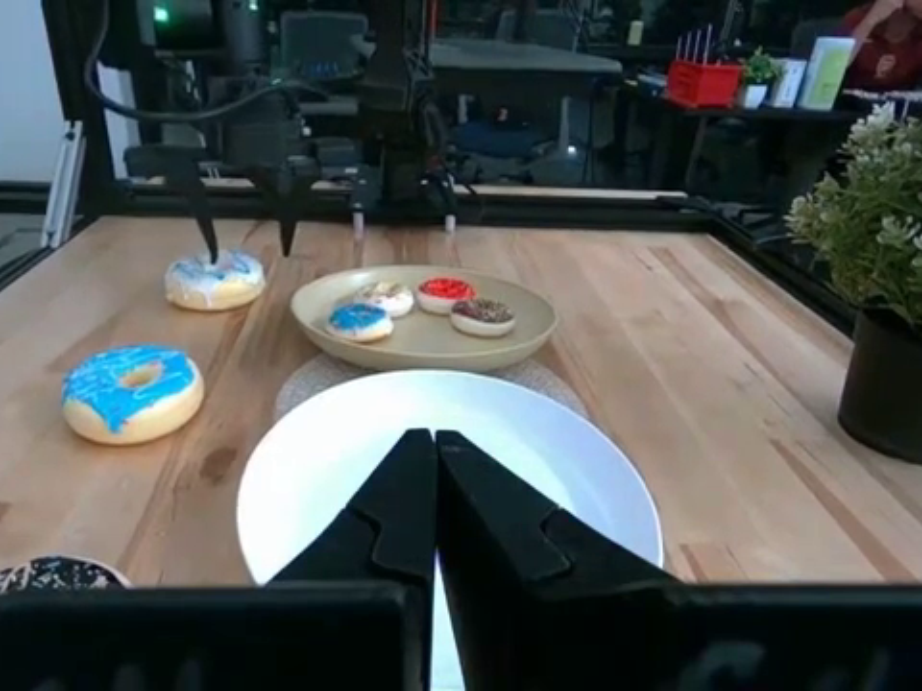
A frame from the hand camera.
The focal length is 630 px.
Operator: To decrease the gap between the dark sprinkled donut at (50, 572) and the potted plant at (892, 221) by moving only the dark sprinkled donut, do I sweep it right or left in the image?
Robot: Right
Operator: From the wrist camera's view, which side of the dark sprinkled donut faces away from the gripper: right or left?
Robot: Left
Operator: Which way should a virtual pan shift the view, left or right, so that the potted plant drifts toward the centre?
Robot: Right
